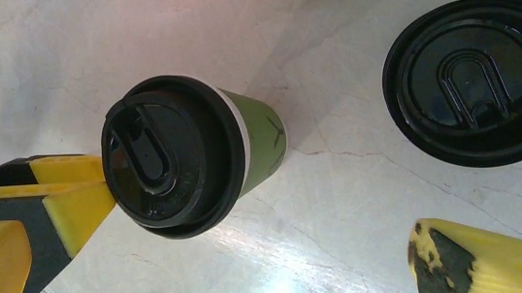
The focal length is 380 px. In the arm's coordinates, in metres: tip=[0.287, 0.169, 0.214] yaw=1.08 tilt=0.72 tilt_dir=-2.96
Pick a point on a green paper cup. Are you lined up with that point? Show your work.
Green paper cup: at (189, 146)
Spot straight below the gripper: (354, 165)
Gap right in the picture: about -0.061 m
Gap up in the picture: about 0.019 m
Picture right, in the arm's axes = (cos(yaw), sin(yaw)) = (cos(1.08), sin(1.08)) = (0.471, 0.882)
Picture up, in the arm's axes = (-sin(yaw), cos(yaw)) = (-0.882, 0.471)
Move = gap right * picture right + gap up * picture up = -0.061 * (0.471, 0.882) + 0.019 * (-0.882, 0.471) = (-0.045, -0.045) m
New position = tip + move = (0.287, 0.169) + (-0.045, -0.045) = (0.242, 0.124) m
Distance to move = sqrt((-0.045)^2 + (-0.045)^2) = 0.064 m
Lined up (within 0.02 m)? 0.064 >= 0.02, so no
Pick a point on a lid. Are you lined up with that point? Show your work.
Lid: at (454, 78)
Spot straight below the gripper: (354, 165)
Gap right in the picture: about 0.062 m
Gap up in the picture: about 0.054 m
Picture right, in the arm's axes = (cos(yaw), sin(yaw)) = (cos(1.08), sin(1.08)) = (0.471, 0.882)
Picture up, in the arm's axes = (-sin(yaw), cos(yaw)) = (-0.882, 0.471)
Move = gap right * picture right + gap up * picture up = 0.062 * (0.471, 0.882) + 0.054 * (-0.882, 0.471) = (-0.018, 0.080) m
New position = tip + move = (0.287, 0.169) + (-0.018, 0.080) = (0.269, 0.249) m
Distance to move = sqrt((-0.018)^2 + 0.080^2) = 0.082 m
Lined up (within 0.02 m)? 0.082 >= 0.02, so no
